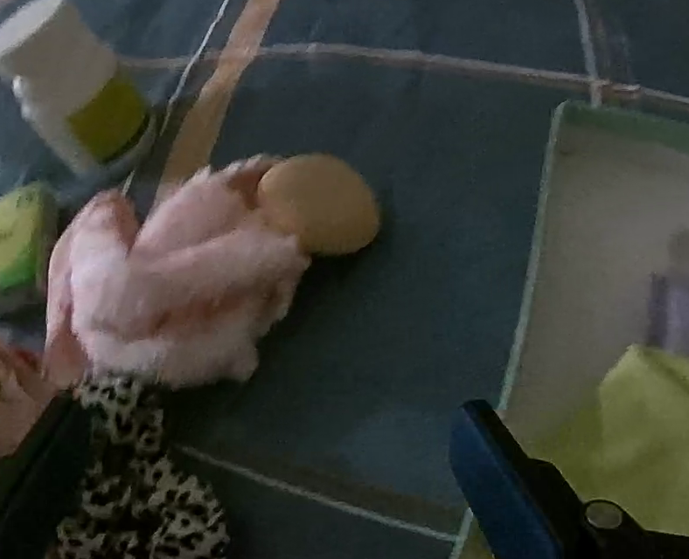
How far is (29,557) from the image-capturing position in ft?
0.233

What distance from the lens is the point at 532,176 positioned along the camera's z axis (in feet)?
0.728

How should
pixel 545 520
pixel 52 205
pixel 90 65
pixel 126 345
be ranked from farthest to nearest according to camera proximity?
1. pixel 52 205
2. pixel 90 65
3. pixel 126 345
4. pixel 545 520

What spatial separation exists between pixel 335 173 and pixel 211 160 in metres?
0.076

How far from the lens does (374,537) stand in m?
0.168

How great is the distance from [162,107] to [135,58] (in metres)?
0.069

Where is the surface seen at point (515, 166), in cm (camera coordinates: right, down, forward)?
(7.6, -4.9, 22.6)

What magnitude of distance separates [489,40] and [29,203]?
26.0cm

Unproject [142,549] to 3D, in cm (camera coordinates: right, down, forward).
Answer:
(-6.5, 9.3, 15.6)

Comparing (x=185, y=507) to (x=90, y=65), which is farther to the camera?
(x=90, y=65)

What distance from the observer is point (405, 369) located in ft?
0.638

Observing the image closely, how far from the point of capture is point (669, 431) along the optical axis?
0.143m

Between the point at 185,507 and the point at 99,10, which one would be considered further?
the point at 99,10

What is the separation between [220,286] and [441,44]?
18.2 centimetres

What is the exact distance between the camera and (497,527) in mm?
89

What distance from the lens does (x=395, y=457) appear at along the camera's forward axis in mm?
180

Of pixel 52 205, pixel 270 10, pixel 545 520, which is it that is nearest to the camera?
pixel 545 520

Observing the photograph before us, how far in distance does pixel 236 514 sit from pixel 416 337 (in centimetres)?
9.3

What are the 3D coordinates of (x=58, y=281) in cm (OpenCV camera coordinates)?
(-12.5, 0.2, 21.3)

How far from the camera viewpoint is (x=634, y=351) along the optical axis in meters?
0.160

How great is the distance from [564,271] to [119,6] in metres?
0.379

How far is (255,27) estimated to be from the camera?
1.003 feet

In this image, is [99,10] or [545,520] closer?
[545,520]
